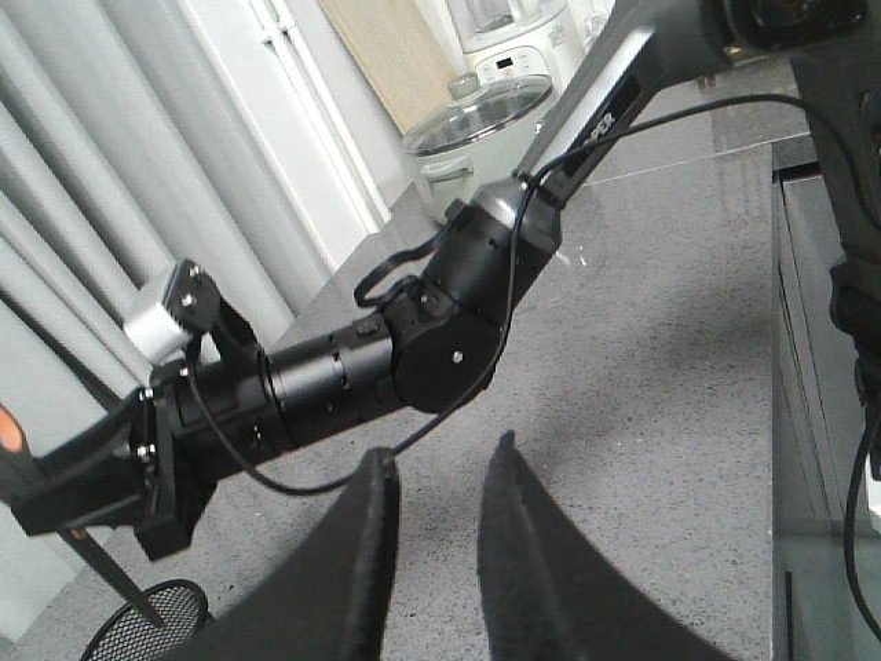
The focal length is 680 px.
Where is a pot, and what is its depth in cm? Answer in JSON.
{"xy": [470, 145], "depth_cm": 89.0}
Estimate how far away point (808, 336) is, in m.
0.921
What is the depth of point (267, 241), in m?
0.983
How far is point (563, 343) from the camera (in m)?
0.670
